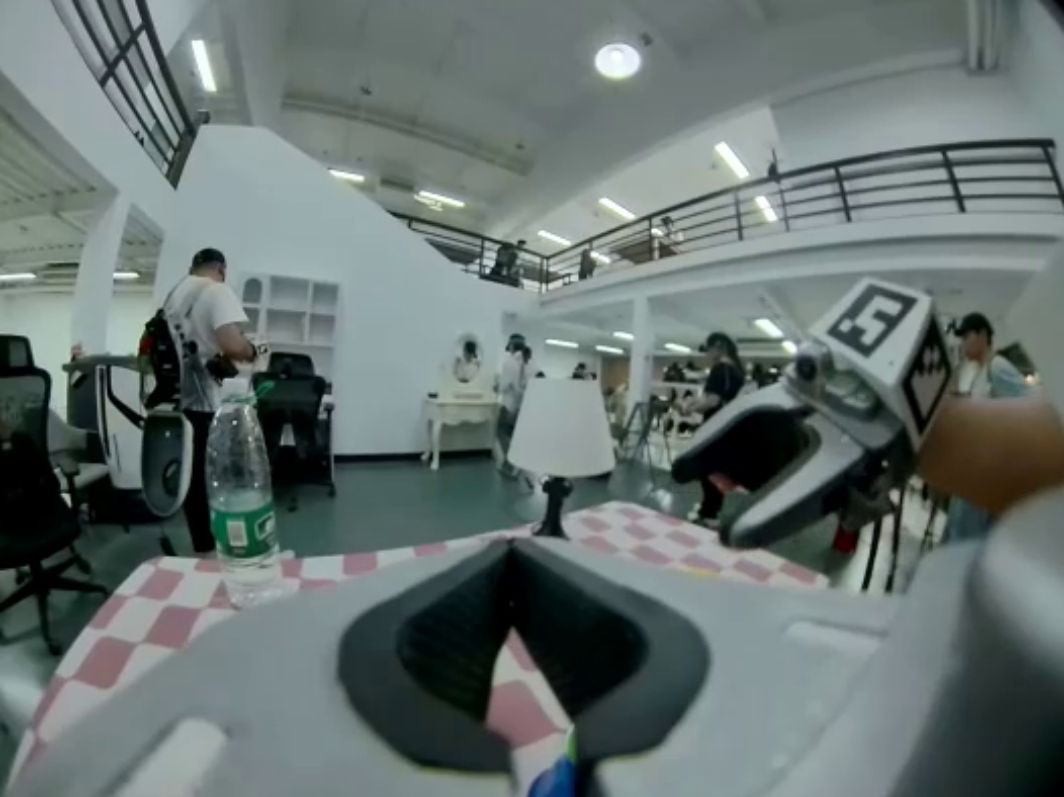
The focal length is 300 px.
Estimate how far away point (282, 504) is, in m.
1.808
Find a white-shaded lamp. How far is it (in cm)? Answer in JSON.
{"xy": [563, 431], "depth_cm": 50.7}
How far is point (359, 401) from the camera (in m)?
2.816
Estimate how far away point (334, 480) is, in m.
2.382
